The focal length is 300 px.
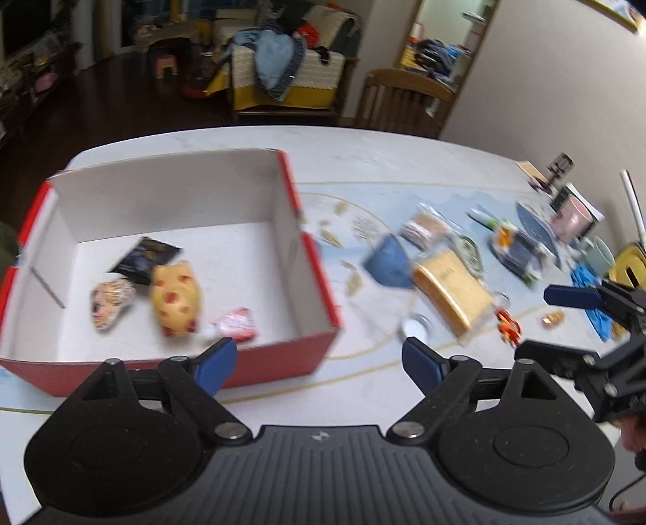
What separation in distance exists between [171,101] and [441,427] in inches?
104.12

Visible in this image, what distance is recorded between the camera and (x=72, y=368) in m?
0.143

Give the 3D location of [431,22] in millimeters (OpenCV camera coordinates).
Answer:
(1679, -3722, 3186)

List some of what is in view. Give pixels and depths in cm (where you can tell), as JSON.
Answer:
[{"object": "table", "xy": [384, 162], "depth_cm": 53.7}, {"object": "pink cup", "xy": [573, 219], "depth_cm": 49.0}, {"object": "red box", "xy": [310, 354], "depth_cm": 22.8}, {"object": "pale green cup", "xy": [601, 253]}]

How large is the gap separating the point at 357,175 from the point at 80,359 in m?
0.478

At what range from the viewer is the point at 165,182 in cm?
29.1

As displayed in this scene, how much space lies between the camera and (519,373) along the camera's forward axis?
0.073 m

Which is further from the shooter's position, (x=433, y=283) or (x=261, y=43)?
(x=261, y=43)

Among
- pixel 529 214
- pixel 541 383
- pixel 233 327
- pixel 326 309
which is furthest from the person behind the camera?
pixel 529 214

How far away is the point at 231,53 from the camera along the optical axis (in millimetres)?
1406

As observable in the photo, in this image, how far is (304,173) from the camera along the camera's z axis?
0.465 meters

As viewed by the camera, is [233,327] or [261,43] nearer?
[233,327]

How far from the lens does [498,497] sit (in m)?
0.034

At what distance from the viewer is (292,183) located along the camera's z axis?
27.5 cm

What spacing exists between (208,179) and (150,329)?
6.74 inches

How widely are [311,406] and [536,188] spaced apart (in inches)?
33.17

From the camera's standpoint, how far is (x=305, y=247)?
0.242 metres

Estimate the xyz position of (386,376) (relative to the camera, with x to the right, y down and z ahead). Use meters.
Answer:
(0.069, 0.109, 0.294)
